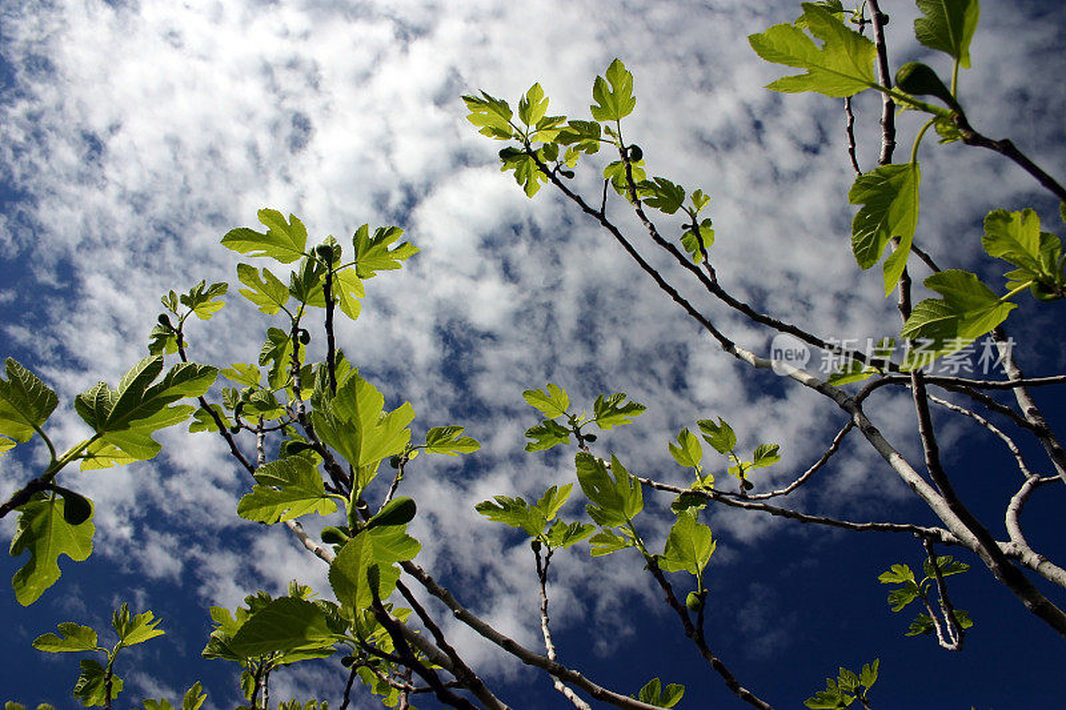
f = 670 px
the sunlit leaf at [45, 545] span across (cm): 5.3
the unripe fig at [924, 83] length (cm): 3.6
camera-to-sunlit leaf at [45, 545] distance (cm): 46.4
closer to camera (the lobed leaf at [885, 217] vs the unripe fig at [924, 83]): unripe fig
